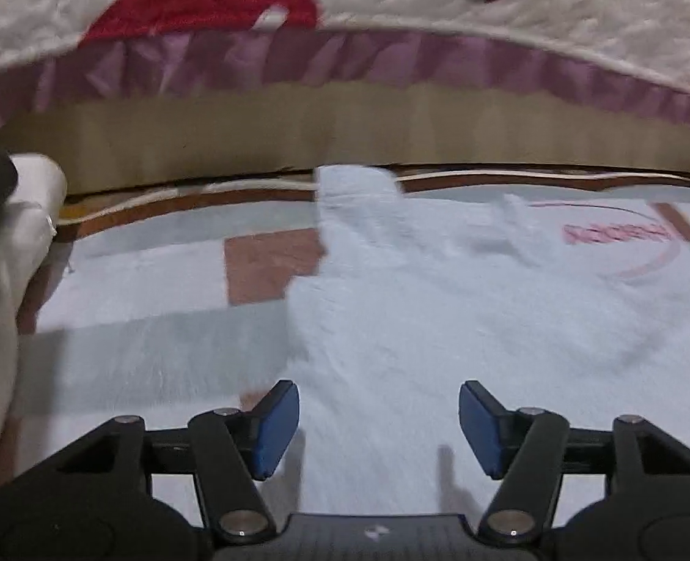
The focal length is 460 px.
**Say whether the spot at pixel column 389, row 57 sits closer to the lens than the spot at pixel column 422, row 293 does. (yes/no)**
No.

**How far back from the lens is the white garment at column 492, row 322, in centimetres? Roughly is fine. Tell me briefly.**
Somewhere near 25 centimeters.

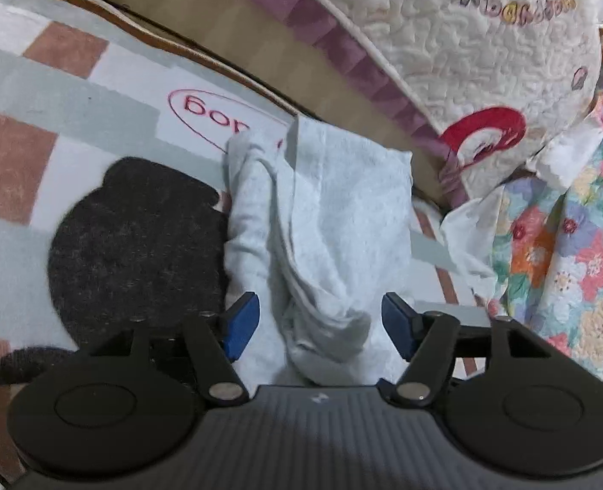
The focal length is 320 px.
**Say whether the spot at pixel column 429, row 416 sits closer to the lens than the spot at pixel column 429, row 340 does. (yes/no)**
Yes.

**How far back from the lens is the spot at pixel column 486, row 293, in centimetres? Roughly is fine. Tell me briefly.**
Somewhere near 67 centimeters.

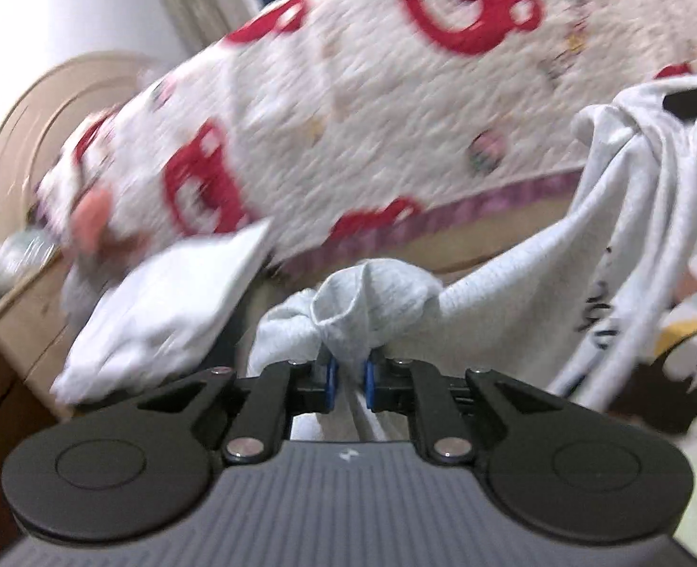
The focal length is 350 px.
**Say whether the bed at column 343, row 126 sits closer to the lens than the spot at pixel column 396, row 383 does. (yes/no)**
No.

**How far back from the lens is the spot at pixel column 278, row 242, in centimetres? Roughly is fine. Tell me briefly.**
Somewhere near 63 centimeters.

